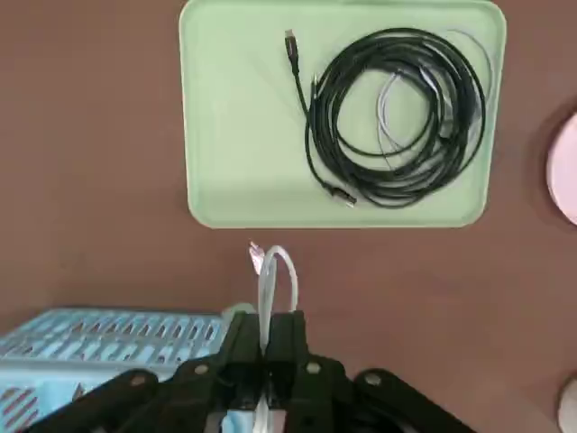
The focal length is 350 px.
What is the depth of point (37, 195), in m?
0.428
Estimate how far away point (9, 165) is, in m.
0.420
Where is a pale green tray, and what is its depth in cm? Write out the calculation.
Pixel: (249, 178)
Edges: (184, 113), (496, 113)
Span in pixels = 496 - 184 = 312 px
True span ≈ 38.2 cm
Depth = focal length × true span / span in pixels = 350 × 38.2 / 312 = 42.9 cm
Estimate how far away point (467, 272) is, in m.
0.477
